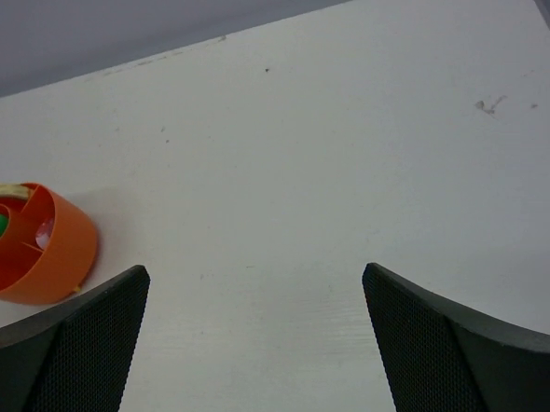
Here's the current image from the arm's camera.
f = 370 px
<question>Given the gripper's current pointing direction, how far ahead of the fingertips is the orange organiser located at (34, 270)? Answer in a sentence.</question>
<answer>Only counting the approach direction, the orange organiser is forward of the fingertip plane by 0.138 metres.</answer>
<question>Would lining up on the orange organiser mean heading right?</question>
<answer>No.</answer>
